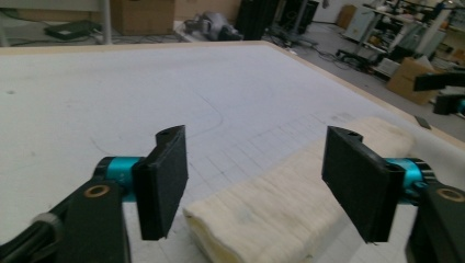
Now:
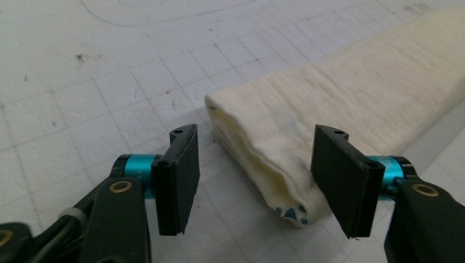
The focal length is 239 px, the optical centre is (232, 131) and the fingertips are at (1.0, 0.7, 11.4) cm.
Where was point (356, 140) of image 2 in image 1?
[294, 221]
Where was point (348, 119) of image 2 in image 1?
[287, 208]
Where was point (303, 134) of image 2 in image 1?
[255, 220]
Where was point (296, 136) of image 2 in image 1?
[250, 223]
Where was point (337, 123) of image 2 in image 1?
[279, 210]
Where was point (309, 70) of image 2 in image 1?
[257, 179]
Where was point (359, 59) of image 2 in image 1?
[291, 167]
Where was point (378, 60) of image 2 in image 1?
[305, 167]
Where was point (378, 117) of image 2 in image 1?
[309, 206]
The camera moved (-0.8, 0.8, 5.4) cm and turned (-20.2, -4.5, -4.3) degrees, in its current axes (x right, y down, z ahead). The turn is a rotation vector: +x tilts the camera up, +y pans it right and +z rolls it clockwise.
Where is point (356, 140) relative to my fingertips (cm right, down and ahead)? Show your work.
Same point in image 1: (294, 221)
Lens distortion: small
Corrected for the turn = (294, 221) rotated by (20.2, 4.5, 4.3) degrees = (306, 139)
Disparity in x = 306 - 356 = -50 px
Pixels from centre = 306 - 232 = 74 px
Depth = (focal length · move right - pixels from centre · move ahead) / disparity = (239 · (-0.8) - 74 · 5.4) / (-50) = (-191.2 - 399.6) / (-50) = -590.8 / (-50) = 11.8 cm
Right of the camera = (x - centre x) · depth / focal length = (356 - 232) · 11.8 / 239 = 6.1 cm
Down from the camera = (y - centre y) · depth / focal length = (140 - 131) · 11.8 / 239 = 0.4 cm
From the fingertips = (right, down, depth) - fingertips = (6.1, 0.4, 11.8) - (1.0, 0.7, 11.4) = (5.1, -0.3, 0.4) cm
Is that point where the fingertips would close? no
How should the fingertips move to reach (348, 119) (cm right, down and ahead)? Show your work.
Same point in image 1: (287, 208)
Lens distortion: small
Corrected for the turn = (287, 208) rotated by (20.2, 4.5, 4.3) degrees = (301, 126)
Disparity in x = 301 - 348 = -47 px
Pixels from centre = 301 - 232 = 69 px
Depth = (focal length · move right - pixels from centre · move ahead) / disparity = (239 · (-0.8) - 69 · 5.4) / (-47) = (-191.2 - 372.6) / (-47) = -563.8 / (-47) = 12.0 cm
Right of the camera = (x - centre x) · depth / focal length = (348 - 232) · 12.0 / 239 = 5.8 cm
Down from the camera = (y - centre y) · depth / focal length = (119 - 131) · 12.0 / 239 = -0.6 cm
From the fingertips = (right, down, depth) - fingertips = (5.8, -0.6, 12.0) - (1.0, 0.7, 11.4) = (4.8, -1.3, 0.6) cm
Is that point where the fingertips would close? maybe
